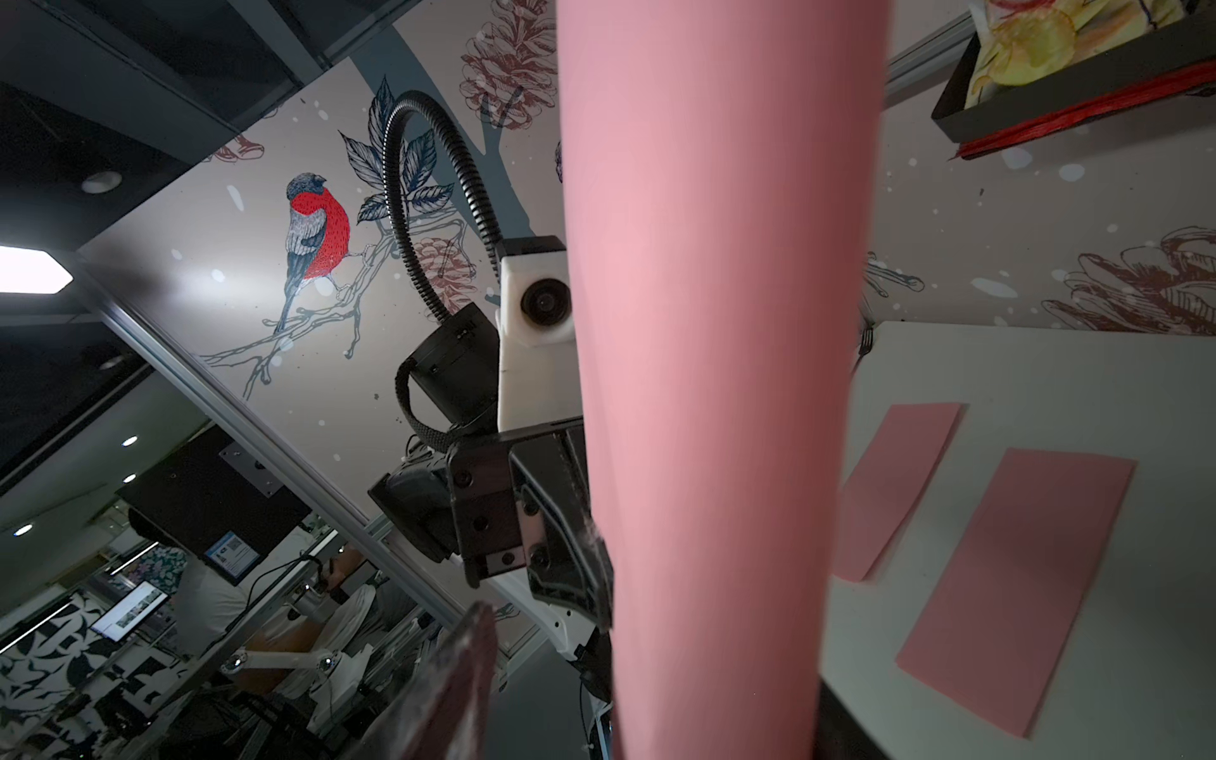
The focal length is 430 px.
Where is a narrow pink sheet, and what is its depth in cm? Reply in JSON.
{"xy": [990, 634], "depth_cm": 41.5}
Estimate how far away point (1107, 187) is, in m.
0.513
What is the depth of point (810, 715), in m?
0.064
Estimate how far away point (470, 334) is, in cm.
25.5
